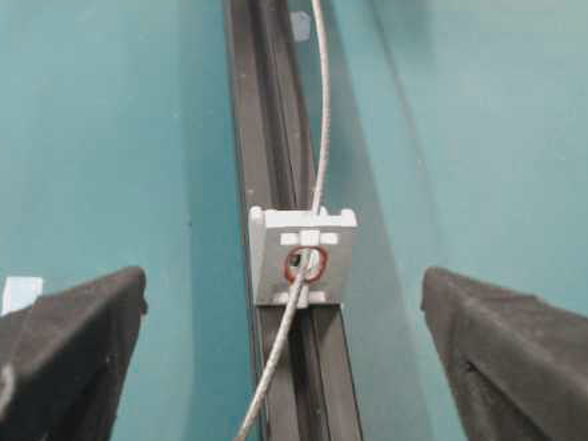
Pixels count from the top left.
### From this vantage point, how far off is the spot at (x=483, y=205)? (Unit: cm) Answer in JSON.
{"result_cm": 27.9}

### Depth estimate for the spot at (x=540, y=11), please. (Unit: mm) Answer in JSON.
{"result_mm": 360}

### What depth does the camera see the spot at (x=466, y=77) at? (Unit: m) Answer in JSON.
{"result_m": 0.324}

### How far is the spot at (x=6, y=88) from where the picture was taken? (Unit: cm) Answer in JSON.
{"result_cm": 29.2}

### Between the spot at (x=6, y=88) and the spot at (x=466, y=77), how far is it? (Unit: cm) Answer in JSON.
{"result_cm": 16.4}

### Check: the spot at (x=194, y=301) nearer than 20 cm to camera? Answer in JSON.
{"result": false}

